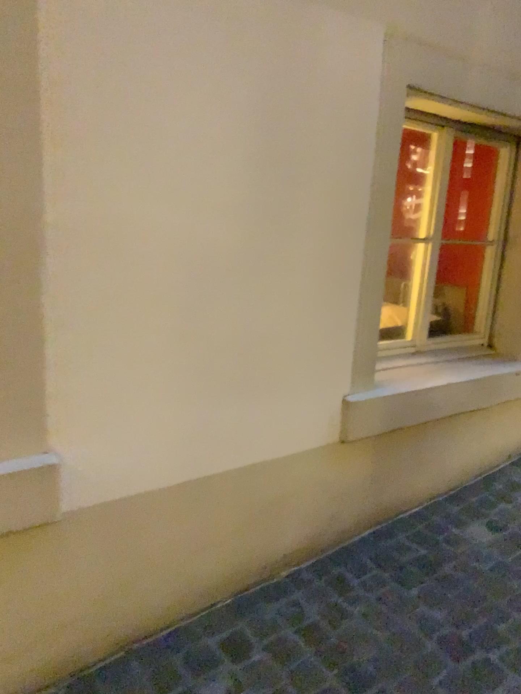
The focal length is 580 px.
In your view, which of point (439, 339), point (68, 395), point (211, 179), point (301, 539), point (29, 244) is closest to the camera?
point (29, 244)

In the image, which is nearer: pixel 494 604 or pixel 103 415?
pixel 103 415

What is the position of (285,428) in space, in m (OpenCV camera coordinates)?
(0.08, 0.29, 1.86)

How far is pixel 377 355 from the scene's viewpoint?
2.36 meters

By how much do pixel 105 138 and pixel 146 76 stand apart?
182 millimetres

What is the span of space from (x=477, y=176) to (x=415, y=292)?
0.83m

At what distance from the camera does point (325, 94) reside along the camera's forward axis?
1.70 meters

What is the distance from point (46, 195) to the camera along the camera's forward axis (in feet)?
4.23

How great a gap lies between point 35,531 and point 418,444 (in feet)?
4.84

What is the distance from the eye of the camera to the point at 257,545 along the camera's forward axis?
1.89 meters

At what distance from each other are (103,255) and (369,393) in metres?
1.11

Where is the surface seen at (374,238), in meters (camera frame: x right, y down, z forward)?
(0.39, -0.34, 1.94)

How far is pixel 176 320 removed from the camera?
1.55m

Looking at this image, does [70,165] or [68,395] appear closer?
[70,165]

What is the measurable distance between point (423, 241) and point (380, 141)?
73 centimetres

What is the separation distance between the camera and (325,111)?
5.62ft

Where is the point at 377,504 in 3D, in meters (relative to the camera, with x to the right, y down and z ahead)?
(0.45, 0.63, 2.22)

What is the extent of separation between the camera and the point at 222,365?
1671mm

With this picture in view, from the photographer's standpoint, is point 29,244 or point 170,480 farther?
point 170,480

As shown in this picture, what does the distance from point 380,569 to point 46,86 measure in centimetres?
176

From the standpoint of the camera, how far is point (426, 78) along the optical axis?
1.95m

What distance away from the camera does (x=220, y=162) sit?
5.02 ft

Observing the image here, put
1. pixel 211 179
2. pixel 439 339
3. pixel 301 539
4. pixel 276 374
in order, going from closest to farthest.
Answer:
pixel 211 179
pixel 276 374
pixel 301 539
pixel 439 339
